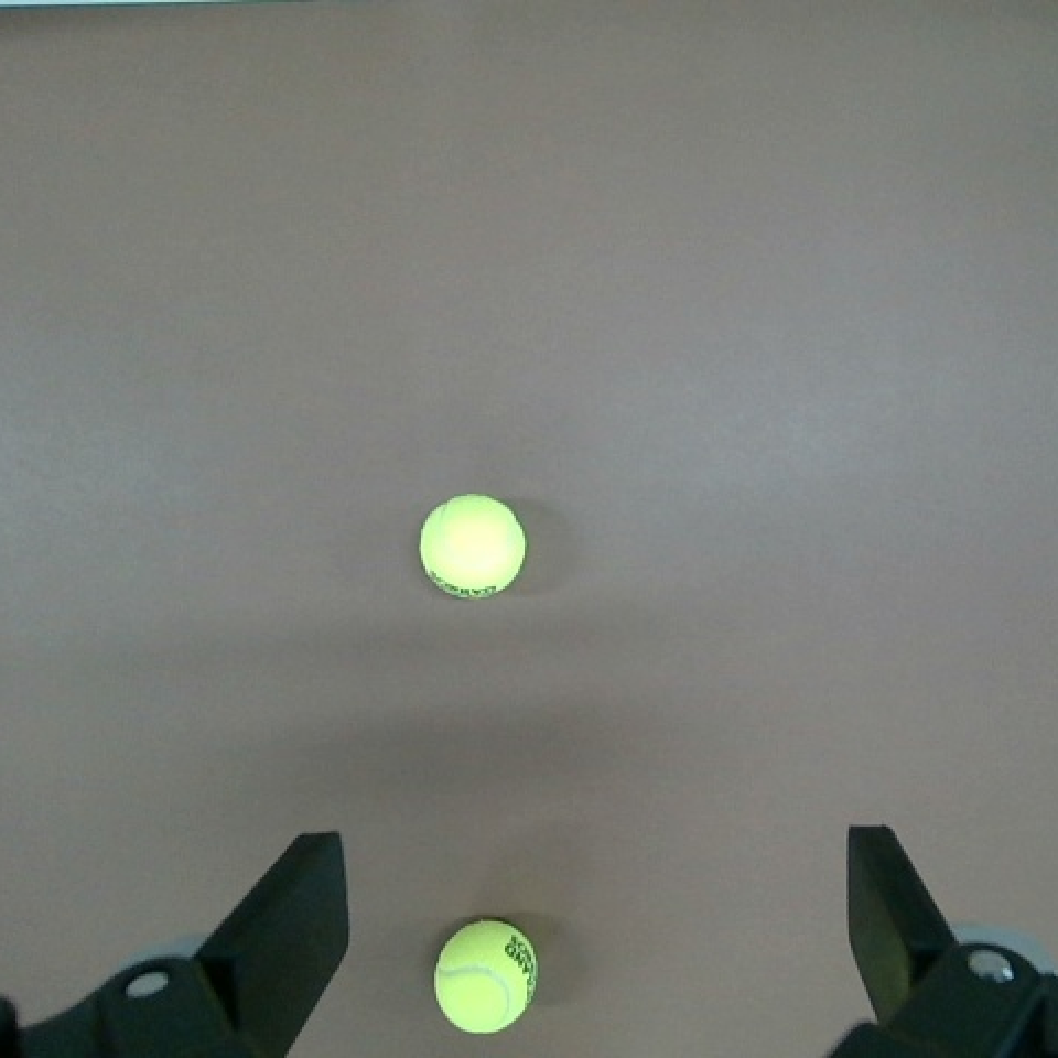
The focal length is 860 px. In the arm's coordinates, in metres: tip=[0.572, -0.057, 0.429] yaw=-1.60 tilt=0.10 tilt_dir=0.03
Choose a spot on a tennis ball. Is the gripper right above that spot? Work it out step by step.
Tennis ball: pixel (483, 979)
Going straight down, the gripper lands at: (636, 609)
Gap right in the picture ≈ -0.100 m
Gap up in the picture ≈ -0.230 m
Picture right, in the arm's axes = (cos(yaw), sin(yaw)) = (cos(-1.60), sin(-1.60)) = (-0.029, -1.000)
Picture up, in the arm's axes = (-sin(yaw), cos(yaw)) = (1.000, -0.029)
Move = gap right × picture right + gap up × picture up = -0.100 × (-0.029, -1.000) + (-0.230) × (1.000, -0.029) = (-0.227, 0.107) m
Goal = tip + move = (0.572, -0.057) + (-0.227, 0.107) = (0.345, 0.050) m
Distance to move = √((-0.227)² + 0.107²) = 0.251 m
Lined up (within 0.02 m)? 0.251 ≥ 0.02, so no
